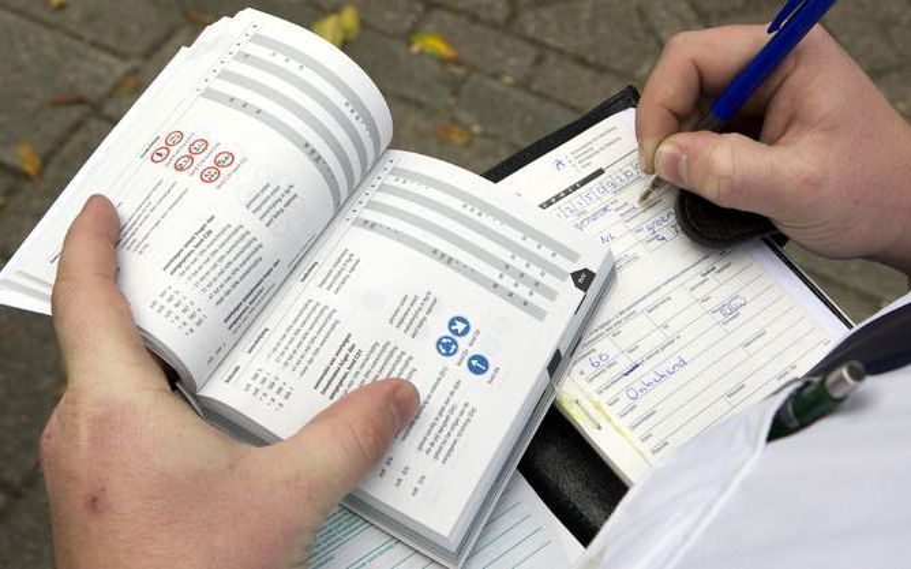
Q1. Does the clipboard at (557, 434) fall at a range of less than 110 centimeters from the camera?
a) No b) Yes
A1. b) Yes

Q2. Need the closer of the paper form at (667, 309) and pixel (344, 457) to the camera.
a) the paper form at (667, 309) b) pixel (344, 457)
A2. b) pixel (344, 457)

Q3. Estimate how far from the lens the book page at (422, 326) is.
a) 236.6 centimeters b) 111.0 centimeters c) 52.1 centimeters d) 24.4 centimeters
A3. c) 52.1 centimeters

Q4. Camera distance of the black strap at (718, 223)?
a) 194.7 centimeters b) 104.4 centimeters c) 30.0 centimeters d) 56.0 centimeters
A4. d) 56.0 centimeters

Q5. What is the Euclidean distance between the black strap at (718, 223) and the clipboard at (557, 434)?
a) 6.6 centimeters b) 21.5 centimeters c) 11.9 centimeters
A5. c) 11.9 centimeters

Q6. Based on this photo, what's the distance between the book page at (422, 326) and pixel (293, 487)?
a) 9.0 centimeters b) 5.1 centimeters
A6. a) 9.0 centimeters

Q7. How far is pixel (344, 457) to the paper form at (667, 309)?
a) 16.2 centimeters b) 28.4 centimeters
A7. a) 16.2 centimeters

Q8. Not the pixel distance, the real one: how far is pixel (315, 395) from pixel (573, 405)?
a) 5.3 centimeters b) 21.9 centimeters c) 10.7 centimeters
A8. c) 10.7 centimeters

